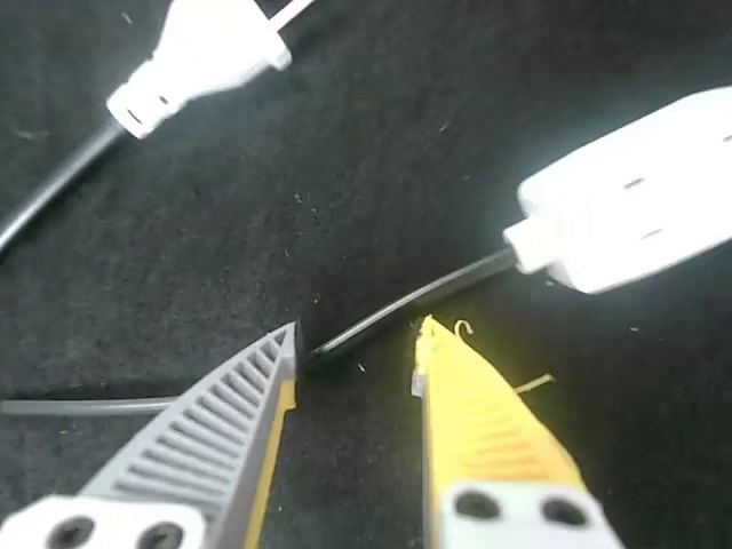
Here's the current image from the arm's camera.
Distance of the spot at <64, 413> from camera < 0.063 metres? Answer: No.
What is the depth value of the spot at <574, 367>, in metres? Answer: That's 0.134 metres.
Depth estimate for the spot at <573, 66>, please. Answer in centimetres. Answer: Roughly 12.1 centimetres from the viewpoint.
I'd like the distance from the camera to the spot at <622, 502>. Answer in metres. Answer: About 0.140 metres.
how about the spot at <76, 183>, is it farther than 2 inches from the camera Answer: Yes.
